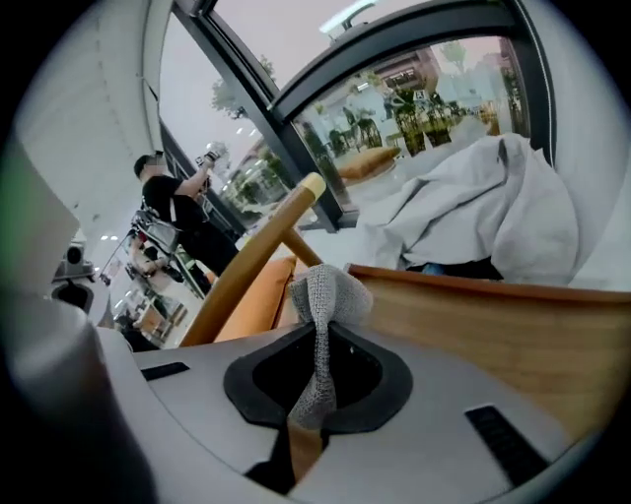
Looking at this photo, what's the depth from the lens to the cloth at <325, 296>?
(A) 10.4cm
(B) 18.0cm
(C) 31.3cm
(A) 10.4cm
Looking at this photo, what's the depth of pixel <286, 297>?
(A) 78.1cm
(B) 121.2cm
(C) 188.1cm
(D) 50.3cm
(D) 50.3cm
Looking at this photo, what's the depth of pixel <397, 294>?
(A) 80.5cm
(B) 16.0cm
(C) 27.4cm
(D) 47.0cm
(B) 16.0cm
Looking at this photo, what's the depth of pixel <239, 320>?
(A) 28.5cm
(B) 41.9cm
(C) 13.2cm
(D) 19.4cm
(B) 41.9cm
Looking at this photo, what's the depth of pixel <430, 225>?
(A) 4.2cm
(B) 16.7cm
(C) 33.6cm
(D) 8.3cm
(C) 33.6cm
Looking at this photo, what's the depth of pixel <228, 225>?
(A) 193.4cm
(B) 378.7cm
(A) 193.4cm
